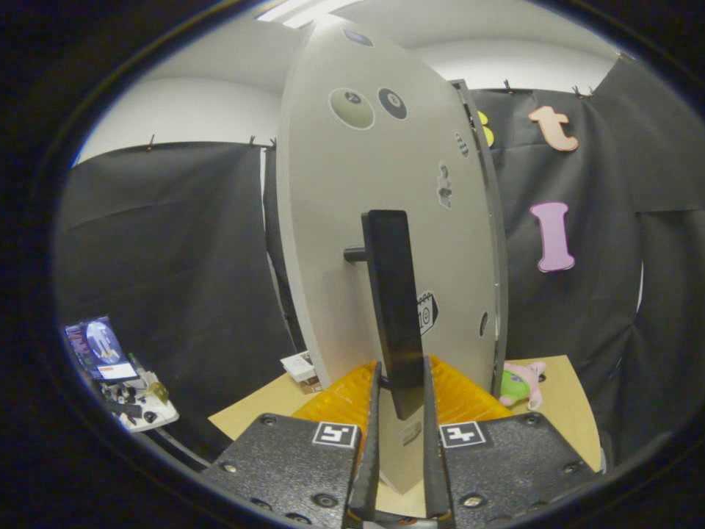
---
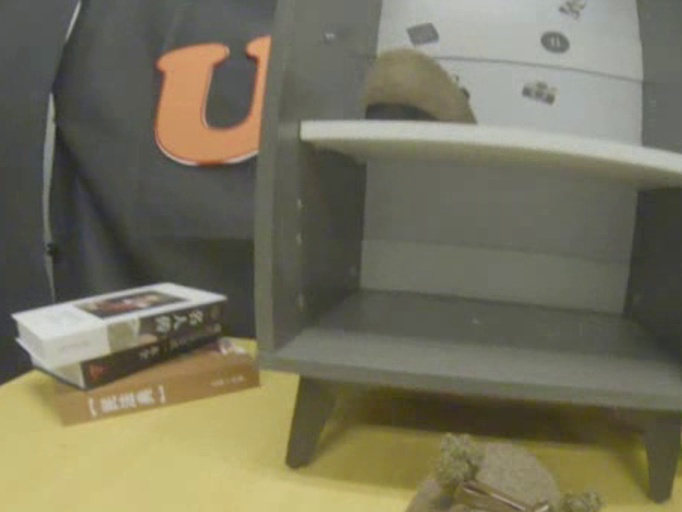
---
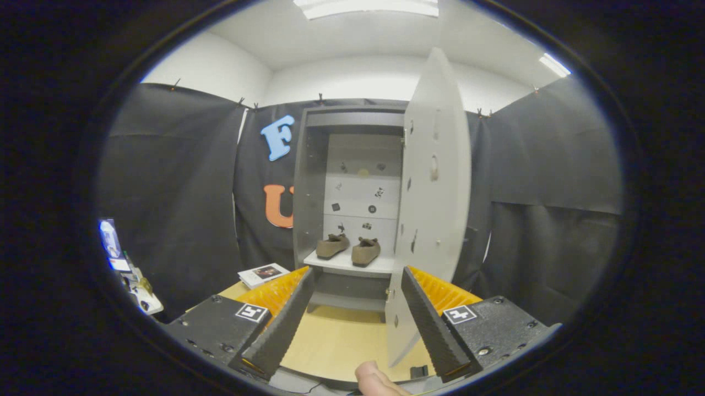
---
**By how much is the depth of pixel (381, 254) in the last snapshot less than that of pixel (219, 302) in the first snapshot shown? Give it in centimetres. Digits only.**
28

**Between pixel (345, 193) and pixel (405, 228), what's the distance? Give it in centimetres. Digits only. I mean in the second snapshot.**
12

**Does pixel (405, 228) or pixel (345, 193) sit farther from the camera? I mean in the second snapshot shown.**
pixel (405, 228)

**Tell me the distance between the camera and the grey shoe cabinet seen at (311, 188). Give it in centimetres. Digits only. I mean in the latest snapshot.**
68

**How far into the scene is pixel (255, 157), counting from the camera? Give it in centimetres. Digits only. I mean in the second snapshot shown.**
83

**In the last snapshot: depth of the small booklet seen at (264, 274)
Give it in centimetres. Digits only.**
79

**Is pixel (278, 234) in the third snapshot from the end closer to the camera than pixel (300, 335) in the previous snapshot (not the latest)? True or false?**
false

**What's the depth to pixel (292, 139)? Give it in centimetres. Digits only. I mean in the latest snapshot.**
103

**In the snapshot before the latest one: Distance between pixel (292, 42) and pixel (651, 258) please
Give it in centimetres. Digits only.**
44

